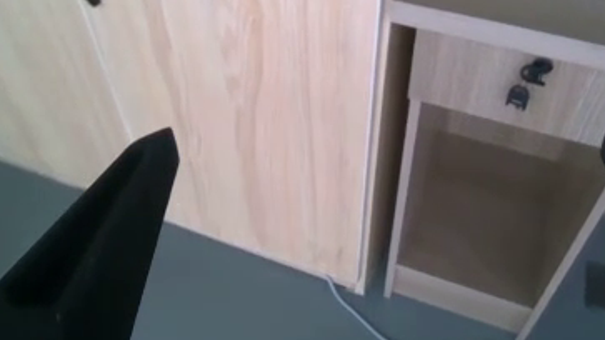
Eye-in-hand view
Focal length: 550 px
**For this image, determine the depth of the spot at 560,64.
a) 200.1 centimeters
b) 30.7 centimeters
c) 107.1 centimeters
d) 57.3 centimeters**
d

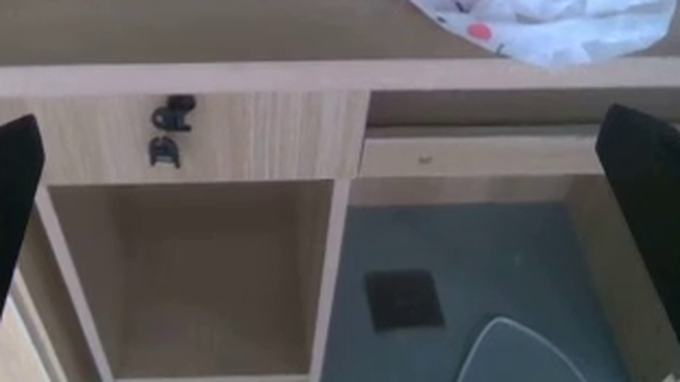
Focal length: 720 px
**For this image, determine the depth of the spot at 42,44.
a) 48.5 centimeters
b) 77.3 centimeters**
a

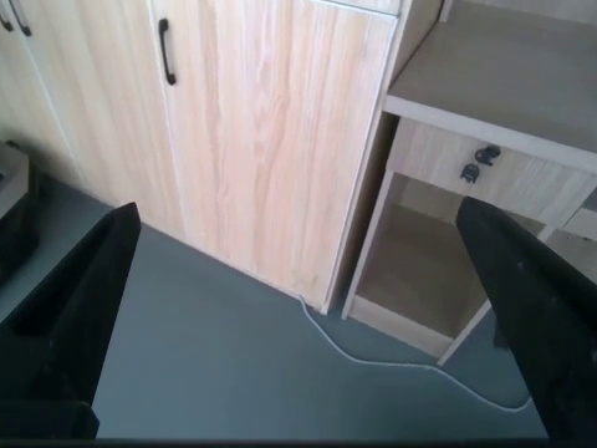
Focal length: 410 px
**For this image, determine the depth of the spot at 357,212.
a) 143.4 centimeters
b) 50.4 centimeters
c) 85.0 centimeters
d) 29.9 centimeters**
c

